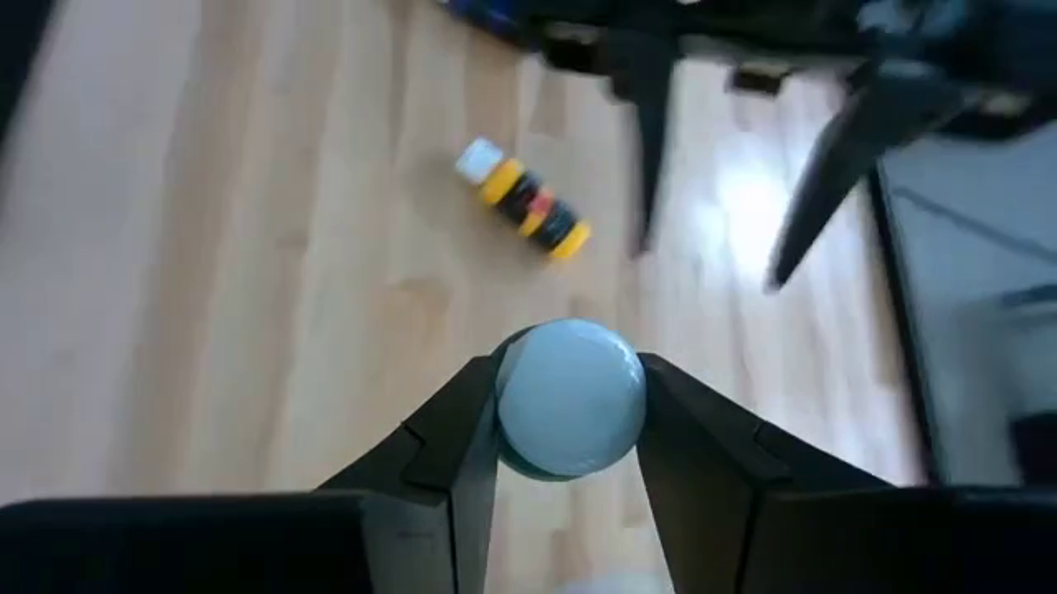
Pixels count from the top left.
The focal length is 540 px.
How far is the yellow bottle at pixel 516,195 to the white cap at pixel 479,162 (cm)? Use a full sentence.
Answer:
The 3D distance between the yellow bottle at pixel 516,195 and the white cap at pixel 479,162 comes to 3.2 centimeters.
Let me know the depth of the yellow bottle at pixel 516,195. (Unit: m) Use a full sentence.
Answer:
Relative to the camera, the yellow bottle at pixel 516,195 sits at a depth of 0.359 meters.
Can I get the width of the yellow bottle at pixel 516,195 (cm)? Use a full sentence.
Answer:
The yellow bottle at pixel 516,195 is approximately 3.1 centimeters in width.
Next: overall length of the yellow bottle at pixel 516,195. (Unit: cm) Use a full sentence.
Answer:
End to end, the yellow bottle at pixel 516,195 spans about 10.0 centimeters.
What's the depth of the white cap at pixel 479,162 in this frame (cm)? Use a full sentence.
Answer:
In camera coordinates, the white cap at pixel 479,162 has a depth of 35.7 centimeters.
